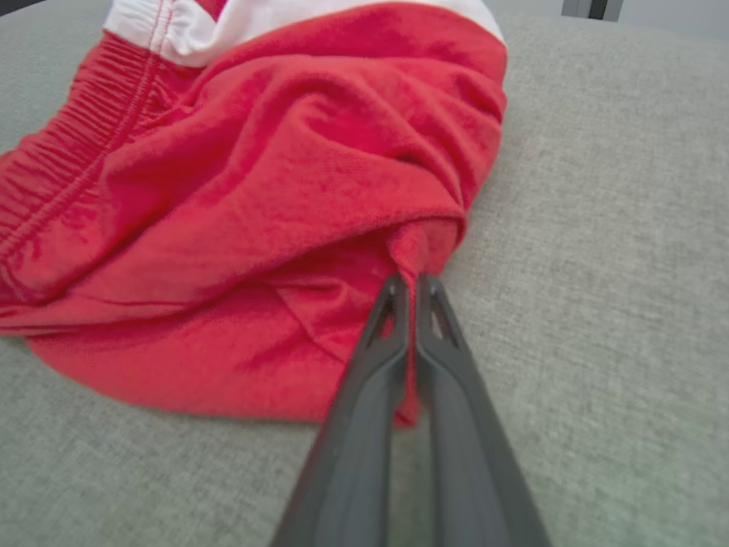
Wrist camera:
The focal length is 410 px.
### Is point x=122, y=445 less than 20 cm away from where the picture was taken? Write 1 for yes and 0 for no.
1

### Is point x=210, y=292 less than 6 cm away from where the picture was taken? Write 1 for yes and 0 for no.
0

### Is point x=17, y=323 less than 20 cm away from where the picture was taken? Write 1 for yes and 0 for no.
1

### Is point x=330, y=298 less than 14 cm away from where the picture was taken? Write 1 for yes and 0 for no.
1

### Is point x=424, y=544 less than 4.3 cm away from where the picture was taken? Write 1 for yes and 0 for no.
0

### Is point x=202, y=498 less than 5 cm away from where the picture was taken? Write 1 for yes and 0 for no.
0

